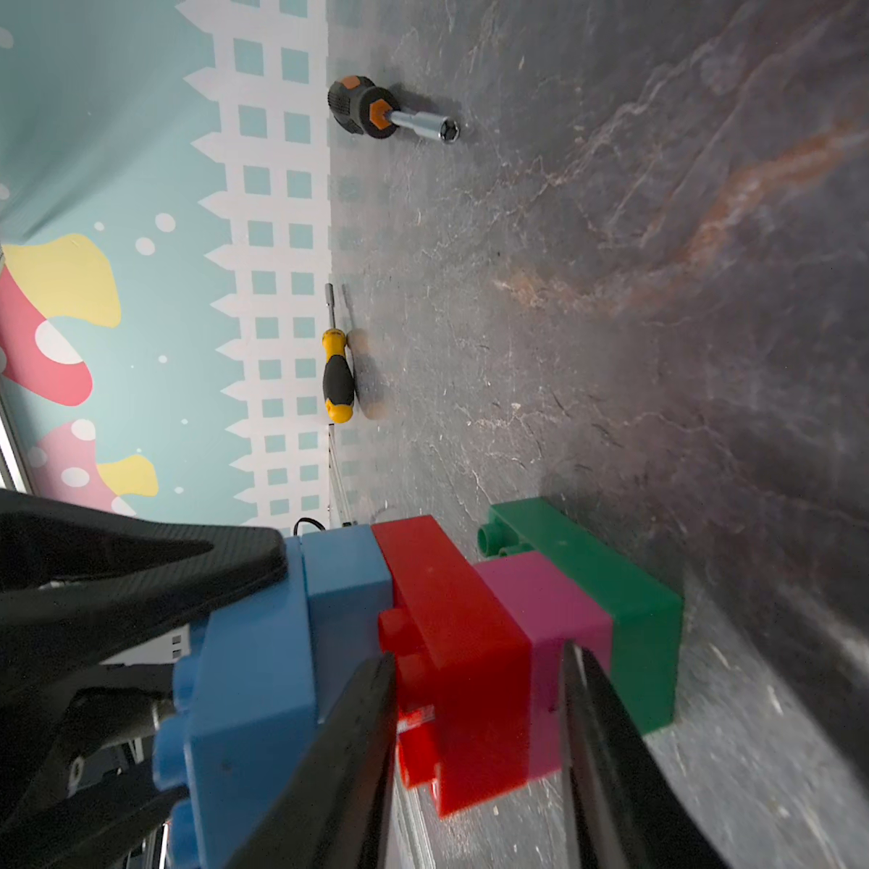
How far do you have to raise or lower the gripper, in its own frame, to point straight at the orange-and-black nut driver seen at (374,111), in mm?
112 mm up
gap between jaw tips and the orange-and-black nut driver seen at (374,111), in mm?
292 mm
